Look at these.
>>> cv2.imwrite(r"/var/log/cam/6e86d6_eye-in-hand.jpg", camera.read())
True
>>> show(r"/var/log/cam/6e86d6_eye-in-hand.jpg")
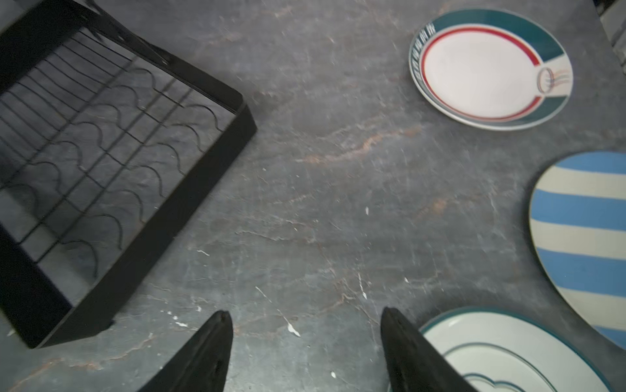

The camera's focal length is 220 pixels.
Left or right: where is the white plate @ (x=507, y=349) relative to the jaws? Right.
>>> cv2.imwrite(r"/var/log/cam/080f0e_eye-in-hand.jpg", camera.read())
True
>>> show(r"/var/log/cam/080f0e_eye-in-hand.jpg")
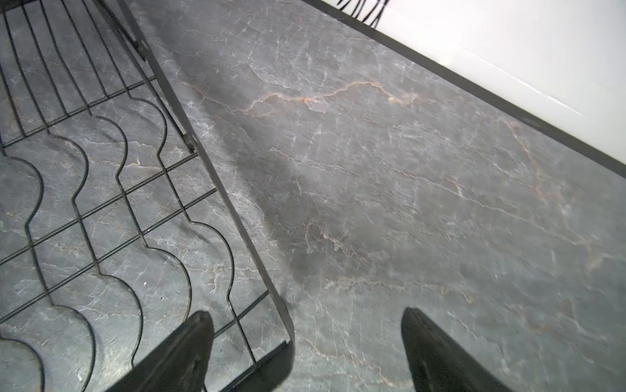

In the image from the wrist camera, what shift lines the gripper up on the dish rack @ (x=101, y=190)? Left 18.2 centimetres; up 0.3 centimetres.
